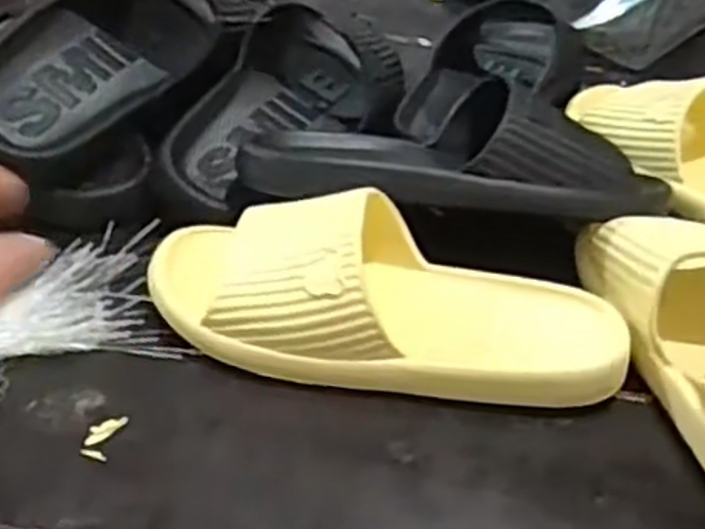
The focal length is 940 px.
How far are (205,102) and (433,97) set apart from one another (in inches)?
7.12

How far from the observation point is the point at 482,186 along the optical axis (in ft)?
1.731

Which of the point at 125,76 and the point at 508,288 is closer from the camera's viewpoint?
the point at 508,288

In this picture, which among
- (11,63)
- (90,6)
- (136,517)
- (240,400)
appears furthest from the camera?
(90,6)

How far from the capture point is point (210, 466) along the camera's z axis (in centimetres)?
42.4

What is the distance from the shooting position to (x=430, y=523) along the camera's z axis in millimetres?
409

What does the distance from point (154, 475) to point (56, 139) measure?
0.239 meters

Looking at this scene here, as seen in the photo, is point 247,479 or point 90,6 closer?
point 247,479

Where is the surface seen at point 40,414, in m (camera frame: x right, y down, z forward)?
(-0.144, 0.070, 0.439)

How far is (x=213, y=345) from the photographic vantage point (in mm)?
474

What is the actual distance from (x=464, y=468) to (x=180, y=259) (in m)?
0.189

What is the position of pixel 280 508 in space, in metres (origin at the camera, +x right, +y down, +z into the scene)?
(-0.031, 0.107, 0.409)

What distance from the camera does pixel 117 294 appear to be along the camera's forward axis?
1.709 feet

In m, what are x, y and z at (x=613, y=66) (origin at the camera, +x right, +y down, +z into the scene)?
(0.231, -0.175, 0.835)

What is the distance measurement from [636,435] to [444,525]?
0.118m

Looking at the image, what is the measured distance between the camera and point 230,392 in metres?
0.462

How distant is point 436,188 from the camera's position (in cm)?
53.2

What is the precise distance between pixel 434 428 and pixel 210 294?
0.436ft

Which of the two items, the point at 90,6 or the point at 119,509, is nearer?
the point at 119,509

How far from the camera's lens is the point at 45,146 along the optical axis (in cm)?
56.0

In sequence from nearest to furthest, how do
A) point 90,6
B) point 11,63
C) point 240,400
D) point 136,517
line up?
point 136,517, point 240,400, point 11,63, point 90,6

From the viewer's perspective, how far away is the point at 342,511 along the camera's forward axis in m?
0.410

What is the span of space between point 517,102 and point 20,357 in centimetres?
30.1
